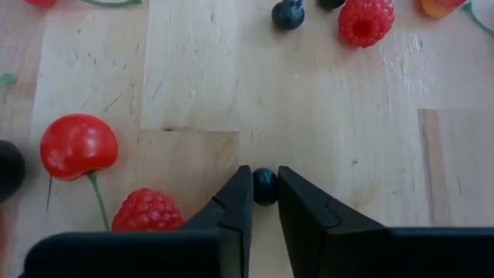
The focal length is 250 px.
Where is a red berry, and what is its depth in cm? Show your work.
Pixel: (148, 213)
Endpoints: (120, 210), (177, 210)
Span in pixels = 177 - 120 = 57 px
Real span: about 2.1 cm
Distance = focal length * real span / span in pixels = 250 * 2.1 / 57 = 9.2 cm
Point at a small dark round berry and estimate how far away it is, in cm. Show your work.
Pixel: (266, 189)
Endpoints: (265, 168), (265, 205)
Span in pixels = 205 - 168 = 37 px
Real span: about 1.5 cm
Distance = focal length * real span / span in pixels = 250 * 1.5 / 37 = 10.1 cm
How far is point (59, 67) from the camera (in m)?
0.111
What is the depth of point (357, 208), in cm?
11.3
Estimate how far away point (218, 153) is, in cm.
11.1
